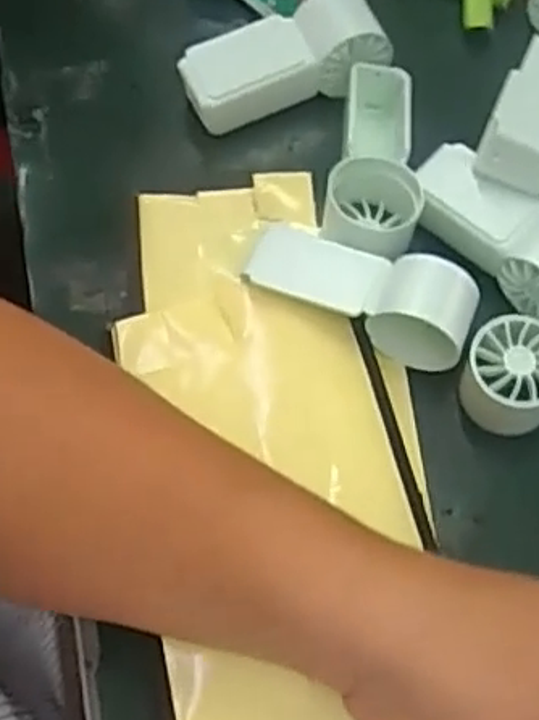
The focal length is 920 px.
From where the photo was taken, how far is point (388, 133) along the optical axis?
43.6cm

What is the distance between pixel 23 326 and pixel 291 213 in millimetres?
130

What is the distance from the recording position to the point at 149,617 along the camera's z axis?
0.30 meters

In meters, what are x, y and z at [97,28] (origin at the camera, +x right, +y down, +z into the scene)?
(-0.082, -0.163, 0.469)

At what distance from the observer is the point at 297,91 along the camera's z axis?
422 mm

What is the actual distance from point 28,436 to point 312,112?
0.700 ft

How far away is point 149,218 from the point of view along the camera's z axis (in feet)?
1.36

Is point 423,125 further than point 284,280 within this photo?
Yes

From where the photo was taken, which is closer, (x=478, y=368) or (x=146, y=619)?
(x=146, y=619)

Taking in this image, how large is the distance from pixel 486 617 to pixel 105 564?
12.8cm

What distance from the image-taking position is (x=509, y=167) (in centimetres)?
37.6

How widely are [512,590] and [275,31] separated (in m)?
0.28

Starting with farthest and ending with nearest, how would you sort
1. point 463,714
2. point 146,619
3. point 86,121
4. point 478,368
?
point 86,121
point 478,368
point 146,619
point 463,714

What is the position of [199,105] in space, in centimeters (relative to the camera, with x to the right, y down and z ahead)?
(-3.0, -11.4, 42.1)

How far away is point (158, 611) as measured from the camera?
302mm

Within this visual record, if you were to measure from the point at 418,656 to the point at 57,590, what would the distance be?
13.5 cm

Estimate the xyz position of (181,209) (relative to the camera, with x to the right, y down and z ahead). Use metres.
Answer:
(-0.037, -0.067, 0.416)

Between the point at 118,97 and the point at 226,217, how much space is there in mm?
89

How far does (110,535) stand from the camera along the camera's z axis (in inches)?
11.92

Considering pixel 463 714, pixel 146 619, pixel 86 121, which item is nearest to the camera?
pixel 463 714

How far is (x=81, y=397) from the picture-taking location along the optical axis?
308 millimetres

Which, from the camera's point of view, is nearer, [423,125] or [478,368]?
[478,368]

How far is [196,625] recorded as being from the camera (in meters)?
0.29
